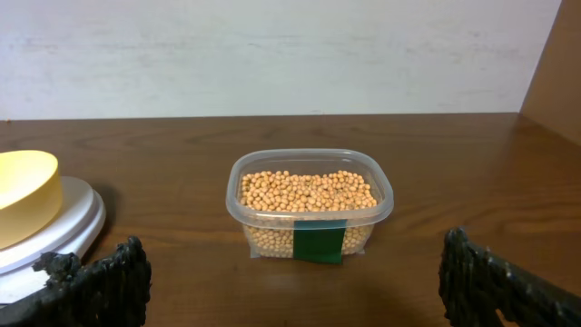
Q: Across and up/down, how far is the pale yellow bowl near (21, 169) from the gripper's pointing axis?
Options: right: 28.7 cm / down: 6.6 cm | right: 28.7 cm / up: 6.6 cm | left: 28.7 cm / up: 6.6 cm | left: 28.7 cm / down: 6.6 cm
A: left: 28.7 cm / down: 6.6 cm
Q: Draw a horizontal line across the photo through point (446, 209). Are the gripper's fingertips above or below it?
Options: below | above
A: below
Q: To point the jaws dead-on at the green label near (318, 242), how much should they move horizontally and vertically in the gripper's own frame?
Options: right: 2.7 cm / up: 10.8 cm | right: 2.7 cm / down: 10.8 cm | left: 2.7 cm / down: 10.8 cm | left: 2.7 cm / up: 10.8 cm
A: right: 2.7 cm / down: 10.8 cm
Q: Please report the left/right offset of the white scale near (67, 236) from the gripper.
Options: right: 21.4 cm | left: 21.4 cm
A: left: 21.4 cm
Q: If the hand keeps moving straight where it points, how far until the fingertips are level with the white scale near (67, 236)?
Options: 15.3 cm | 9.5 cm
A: 15.3 cm
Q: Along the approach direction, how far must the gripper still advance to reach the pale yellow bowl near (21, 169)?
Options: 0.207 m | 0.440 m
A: 0.207 m
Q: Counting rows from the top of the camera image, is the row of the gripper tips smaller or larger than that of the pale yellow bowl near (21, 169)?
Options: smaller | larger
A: larger
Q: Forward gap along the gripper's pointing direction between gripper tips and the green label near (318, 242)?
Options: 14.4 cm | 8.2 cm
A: 14.4 cm
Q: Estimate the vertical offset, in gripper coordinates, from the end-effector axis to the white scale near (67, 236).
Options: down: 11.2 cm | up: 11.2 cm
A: down: 11.2 cm
